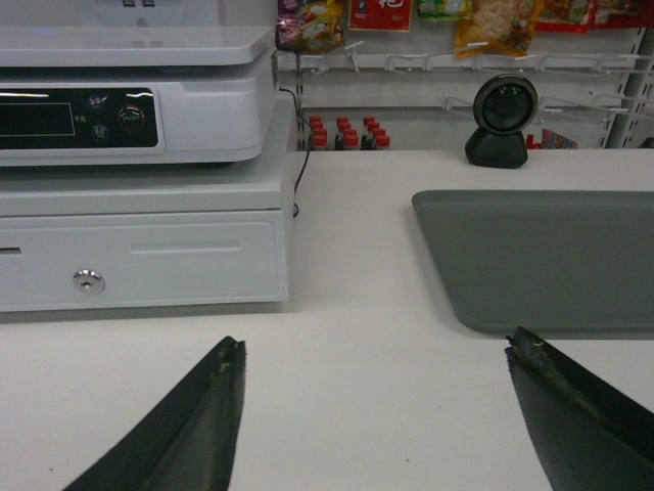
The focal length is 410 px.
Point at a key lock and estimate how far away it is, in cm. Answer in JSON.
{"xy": [89, 281], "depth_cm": 31.4}
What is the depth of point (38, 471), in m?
0.23
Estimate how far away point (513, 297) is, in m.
0.36
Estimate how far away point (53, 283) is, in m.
0.32
